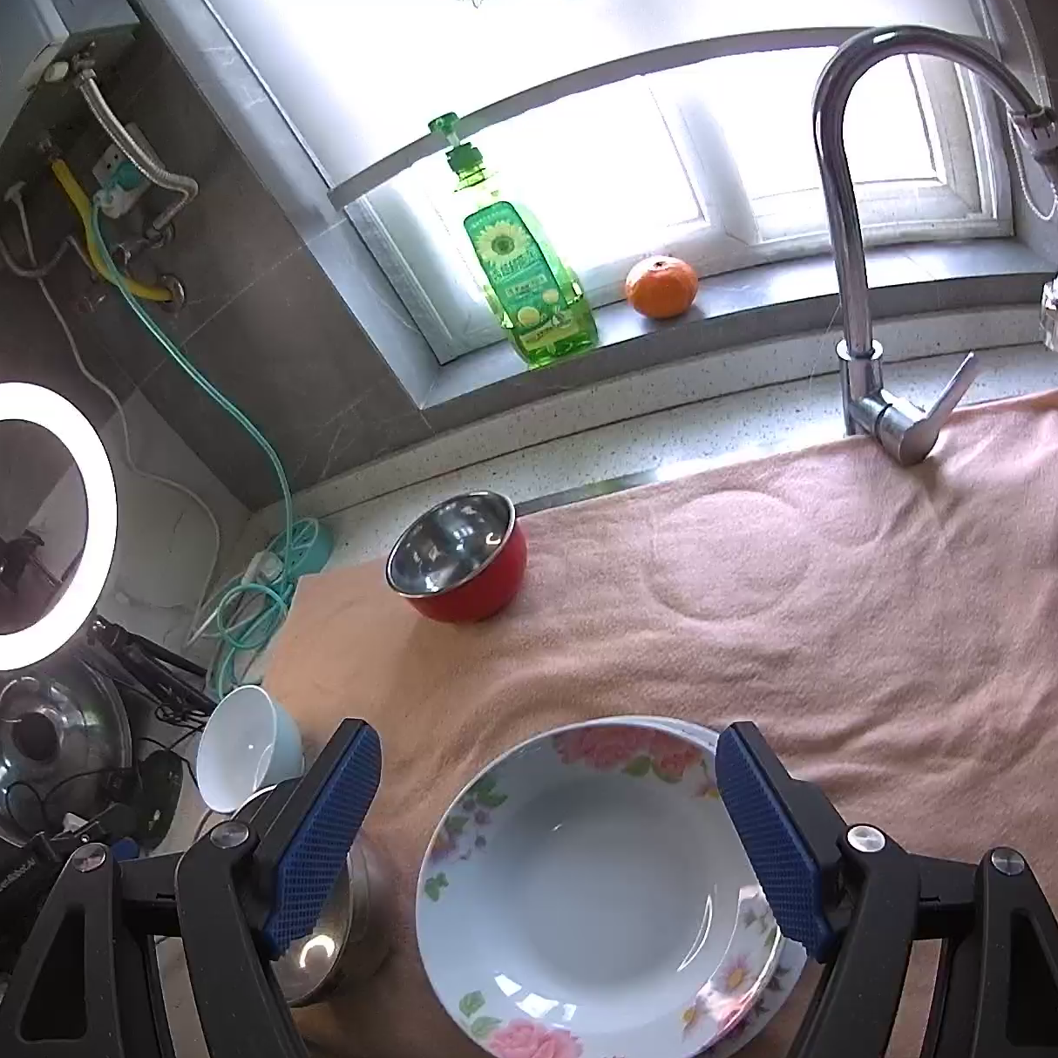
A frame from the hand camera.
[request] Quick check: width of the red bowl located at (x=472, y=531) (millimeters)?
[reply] Best guess: 109 millimeters.
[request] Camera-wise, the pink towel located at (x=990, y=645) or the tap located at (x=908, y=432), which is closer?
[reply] I'd say the pink towel.
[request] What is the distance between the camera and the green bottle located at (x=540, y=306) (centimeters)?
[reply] The green bottle located at (x=540, y=306) sits about 47.2 centimeters away.
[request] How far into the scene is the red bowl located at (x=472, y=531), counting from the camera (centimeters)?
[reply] Close to 43.4 centimeters.
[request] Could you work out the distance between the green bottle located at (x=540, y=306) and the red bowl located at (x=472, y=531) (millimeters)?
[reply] Estimated: 235 millimeters.
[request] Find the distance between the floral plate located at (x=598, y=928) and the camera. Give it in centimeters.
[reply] The floral plate located at (x=598, y=928) sits about 22.6 centimeters away.
